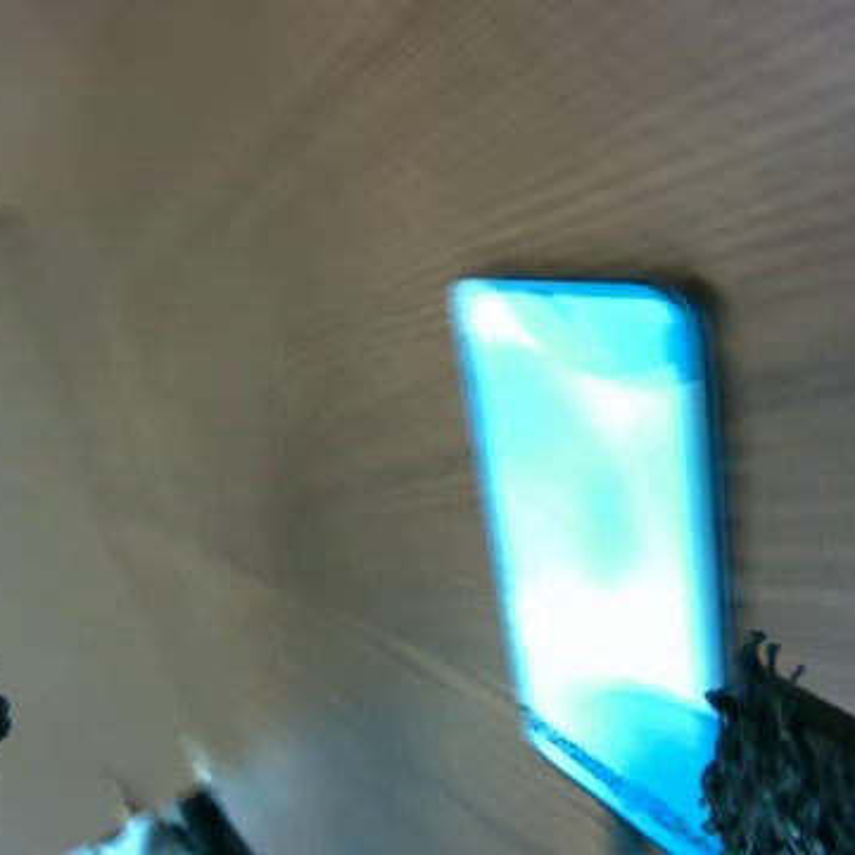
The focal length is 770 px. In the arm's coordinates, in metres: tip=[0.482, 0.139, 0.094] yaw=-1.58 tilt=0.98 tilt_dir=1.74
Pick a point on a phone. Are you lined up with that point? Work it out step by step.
Phone: at (587, 352)
Spot straight below the gripper: (782, 464)
Error right in the image ≈ -0.039 m
Error up in the image ≈ 0.009 m
Image right, in the arm's axes = (cos(yaw), sin(yaw)) = (cos(-1.58), sin(-1.58)) = (-0.009, -1.000)
Image up, in the arm's axes = (-sin(yaw), cos(yaw)) = (1.000, -0.009)
Move = error right · image right + error up · image up = -0.039 · (-0.009, -1.000) + 0.009 · (1.000, -0.009) = (0.009, 0.039) m
Goal = tip + move = (0.482, 0.139) + (0.009, 0.039) = (0.491, 0.178) m
Length of the move = √(0.009² + 0.039²) = 0.040 m
Lined up (within 0.02 m)? 0.040 ≥ 0.02, so no
